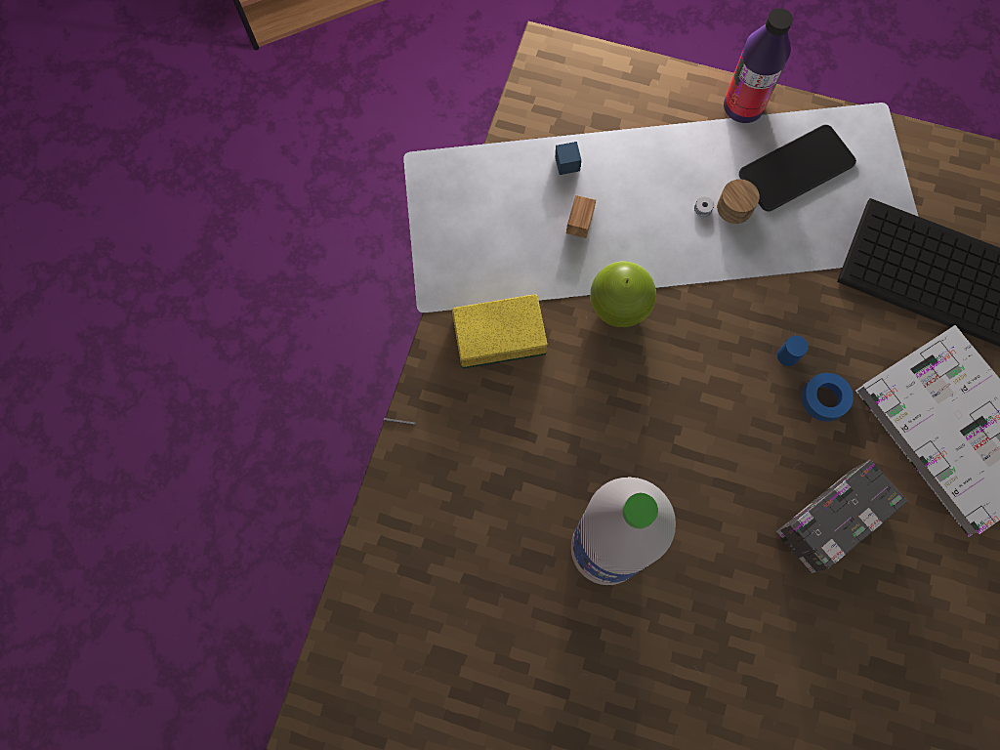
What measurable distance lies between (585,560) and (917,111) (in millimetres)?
1741

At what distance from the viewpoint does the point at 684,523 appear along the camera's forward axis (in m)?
1.111

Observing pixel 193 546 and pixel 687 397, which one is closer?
pixel 687 397

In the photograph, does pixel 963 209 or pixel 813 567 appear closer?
pixel 813 567

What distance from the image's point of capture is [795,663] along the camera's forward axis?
1.062 meters

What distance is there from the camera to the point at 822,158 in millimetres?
1246

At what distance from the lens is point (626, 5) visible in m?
2.302

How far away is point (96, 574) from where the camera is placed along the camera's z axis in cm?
190.1

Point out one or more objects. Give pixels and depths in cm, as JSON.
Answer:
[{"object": "box", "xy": [841, 517], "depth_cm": 104.3}, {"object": "cylinder", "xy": [737, 201], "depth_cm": 119.9}]

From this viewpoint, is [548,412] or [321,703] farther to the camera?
[548,412]

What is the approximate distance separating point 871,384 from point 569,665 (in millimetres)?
510

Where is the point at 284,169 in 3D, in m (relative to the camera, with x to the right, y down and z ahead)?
(-0.518, -0.495, 2.177)

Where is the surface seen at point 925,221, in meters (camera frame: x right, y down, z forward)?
(0.568, -0.206, 1.209)

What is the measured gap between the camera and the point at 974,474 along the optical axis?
1.098m

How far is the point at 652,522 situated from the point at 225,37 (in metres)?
1.953

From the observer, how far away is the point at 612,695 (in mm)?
1054

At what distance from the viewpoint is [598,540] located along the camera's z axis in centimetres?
86.6

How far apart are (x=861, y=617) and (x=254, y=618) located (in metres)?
1.247
